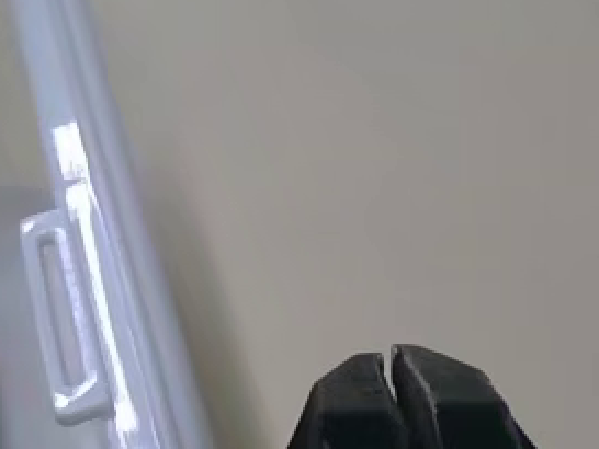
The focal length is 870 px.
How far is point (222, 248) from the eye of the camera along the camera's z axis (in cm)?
23.6

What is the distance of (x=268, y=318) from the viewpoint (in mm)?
224

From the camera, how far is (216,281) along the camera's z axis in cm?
22.9

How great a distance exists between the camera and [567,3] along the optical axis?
324mm

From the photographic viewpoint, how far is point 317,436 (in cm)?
7.5
